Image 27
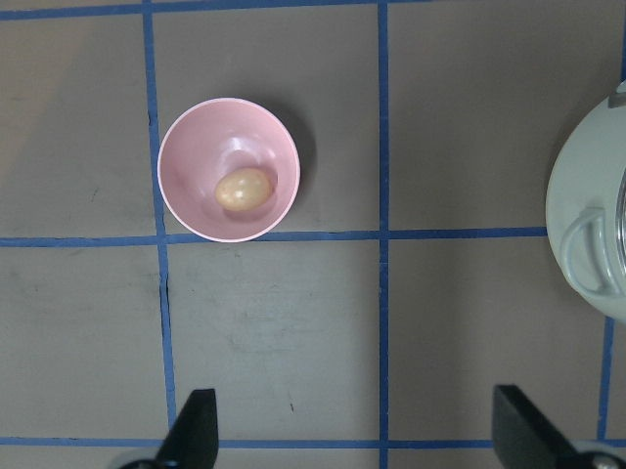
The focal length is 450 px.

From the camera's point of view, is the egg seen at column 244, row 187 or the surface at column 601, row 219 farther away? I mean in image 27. The egg seen at column 244, row 187
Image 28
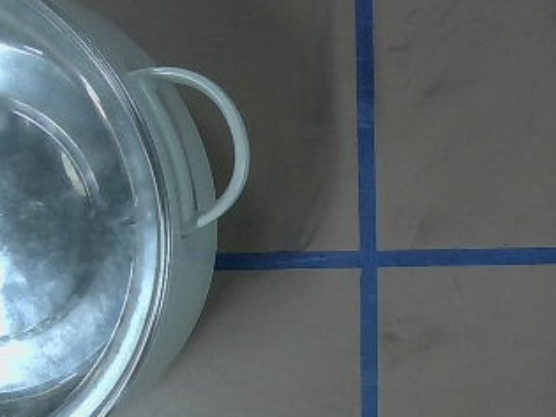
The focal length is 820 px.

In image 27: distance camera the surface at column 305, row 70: ~467 millimetres
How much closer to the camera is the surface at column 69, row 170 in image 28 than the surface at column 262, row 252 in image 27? 89 millimetres
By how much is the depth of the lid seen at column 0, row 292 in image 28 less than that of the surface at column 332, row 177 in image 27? 78 millimetres
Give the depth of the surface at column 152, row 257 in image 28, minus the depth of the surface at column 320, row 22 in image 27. -104 millimetres
